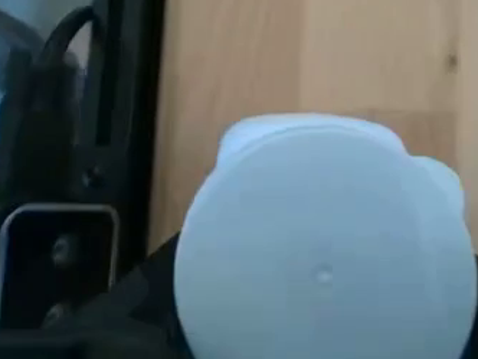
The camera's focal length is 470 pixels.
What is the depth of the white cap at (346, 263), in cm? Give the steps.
Real size ≈ 4.2 cm
Edges: (176, 263), (474, 263)
Size in pixels = 474 - 176 = 298 px
Distance from the camera = focal length × real size / size in pixels = 470 × 4.2 / 298 = 6.6 cm
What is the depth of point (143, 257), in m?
0.16
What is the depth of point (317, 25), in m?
0.15
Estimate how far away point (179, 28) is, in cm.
16.0
